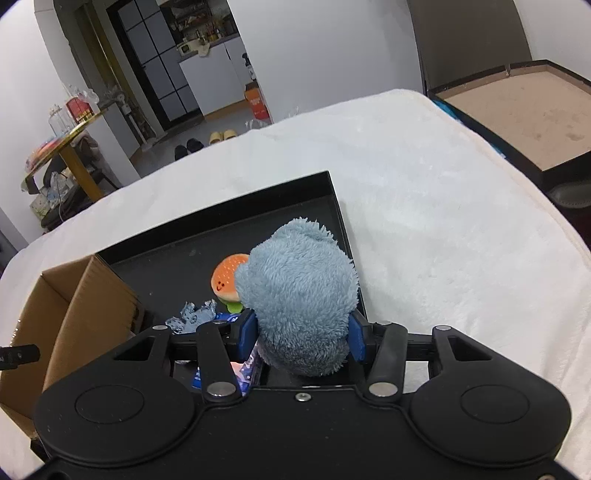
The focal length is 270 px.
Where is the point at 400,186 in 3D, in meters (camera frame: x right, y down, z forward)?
(0.118, -0.068, 0.312)

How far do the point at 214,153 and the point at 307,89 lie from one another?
1.044 m

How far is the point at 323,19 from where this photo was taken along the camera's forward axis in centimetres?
107.9

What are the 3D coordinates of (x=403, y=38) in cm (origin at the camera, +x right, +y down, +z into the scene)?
(57.0, -114.6, 115.3)

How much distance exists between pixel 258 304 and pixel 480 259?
19.9cm

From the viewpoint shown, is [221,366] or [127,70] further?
[127,70]

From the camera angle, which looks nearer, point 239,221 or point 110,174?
point 239,221

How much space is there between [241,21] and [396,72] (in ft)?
2.993

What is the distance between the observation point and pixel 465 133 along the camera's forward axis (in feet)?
1.121

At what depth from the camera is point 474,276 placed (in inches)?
7.85

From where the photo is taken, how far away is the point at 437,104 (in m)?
0.446

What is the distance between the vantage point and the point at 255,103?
196.8cm

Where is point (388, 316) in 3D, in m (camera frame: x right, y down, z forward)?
(0.068, 0.058, 0.206)

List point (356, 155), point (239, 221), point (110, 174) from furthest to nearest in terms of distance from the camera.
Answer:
point (110, 174)
point (356, 155)
point (239, 221)

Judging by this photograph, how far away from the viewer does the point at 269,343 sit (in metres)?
0.120

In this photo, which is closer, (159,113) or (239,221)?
(239,221)

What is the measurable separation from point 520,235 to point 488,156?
14.3 cm

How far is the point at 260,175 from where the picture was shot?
446 millimetres

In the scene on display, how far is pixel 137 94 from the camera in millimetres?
2559

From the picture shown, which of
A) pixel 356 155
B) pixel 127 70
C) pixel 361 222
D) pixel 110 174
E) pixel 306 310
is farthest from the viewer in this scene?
pixel 127 70

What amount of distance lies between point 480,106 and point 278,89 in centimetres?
121.7

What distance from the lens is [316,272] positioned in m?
0.118

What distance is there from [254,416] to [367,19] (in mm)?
1640
